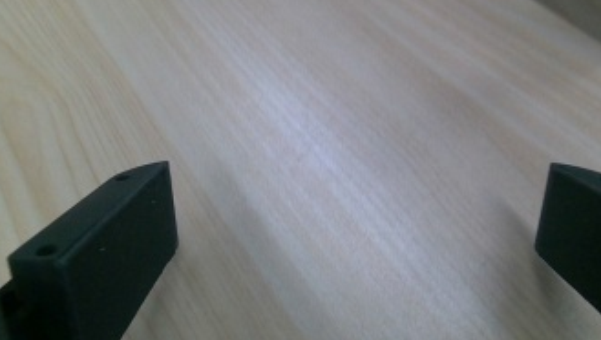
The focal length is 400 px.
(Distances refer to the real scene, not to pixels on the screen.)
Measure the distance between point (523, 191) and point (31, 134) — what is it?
6.95 inches

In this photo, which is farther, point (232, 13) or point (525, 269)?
point (232, 13)

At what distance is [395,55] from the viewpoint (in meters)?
0.163

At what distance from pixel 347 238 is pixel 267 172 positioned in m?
0.035

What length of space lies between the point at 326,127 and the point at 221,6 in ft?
0.255

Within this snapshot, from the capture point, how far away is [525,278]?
121 millimetres

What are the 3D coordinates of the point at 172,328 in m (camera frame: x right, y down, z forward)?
(-0.035, 0.044, 0.114)

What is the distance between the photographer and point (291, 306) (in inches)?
4.75

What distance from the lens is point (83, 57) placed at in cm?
16.1

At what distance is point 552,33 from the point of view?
0.561 feet

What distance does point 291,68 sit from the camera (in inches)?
6.25

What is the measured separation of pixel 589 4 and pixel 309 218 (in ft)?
0.561

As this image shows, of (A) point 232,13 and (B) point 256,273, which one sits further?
(A) point 232,13

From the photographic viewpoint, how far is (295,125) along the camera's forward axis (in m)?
0.146

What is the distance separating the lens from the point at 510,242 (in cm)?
12.9

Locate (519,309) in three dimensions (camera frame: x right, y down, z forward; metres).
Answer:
(0.066, 0.042, 0.117)

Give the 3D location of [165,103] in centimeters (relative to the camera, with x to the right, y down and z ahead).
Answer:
(-5.1, -2.5, 15.1)

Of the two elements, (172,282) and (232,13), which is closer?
(172,282)

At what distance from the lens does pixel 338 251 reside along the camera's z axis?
12.6cm

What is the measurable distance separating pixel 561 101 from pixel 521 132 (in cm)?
2.5

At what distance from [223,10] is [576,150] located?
0.507ft
